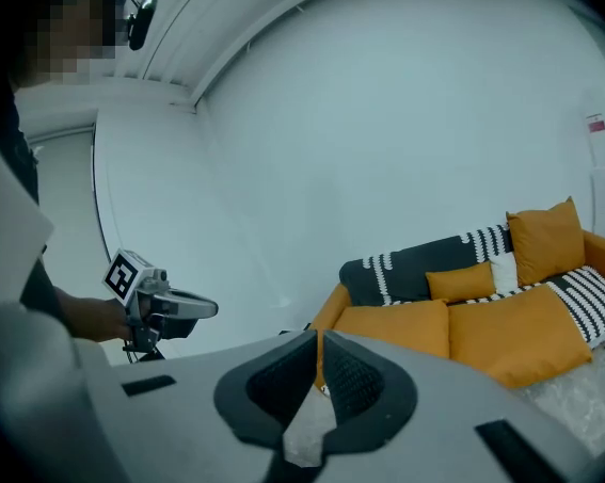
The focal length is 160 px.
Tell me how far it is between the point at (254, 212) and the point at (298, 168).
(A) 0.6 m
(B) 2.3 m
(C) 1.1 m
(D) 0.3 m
A
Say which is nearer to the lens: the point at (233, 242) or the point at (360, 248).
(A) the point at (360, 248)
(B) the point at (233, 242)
A
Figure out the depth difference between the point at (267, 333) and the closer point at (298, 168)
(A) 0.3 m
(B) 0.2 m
A
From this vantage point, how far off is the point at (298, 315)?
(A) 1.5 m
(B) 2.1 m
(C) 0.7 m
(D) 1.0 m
A
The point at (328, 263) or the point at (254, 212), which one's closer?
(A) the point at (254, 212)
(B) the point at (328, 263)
B
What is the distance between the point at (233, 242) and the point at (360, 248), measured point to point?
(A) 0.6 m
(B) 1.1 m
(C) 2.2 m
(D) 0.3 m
B
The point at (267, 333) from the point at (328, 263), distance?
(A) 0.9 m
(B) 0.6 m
A
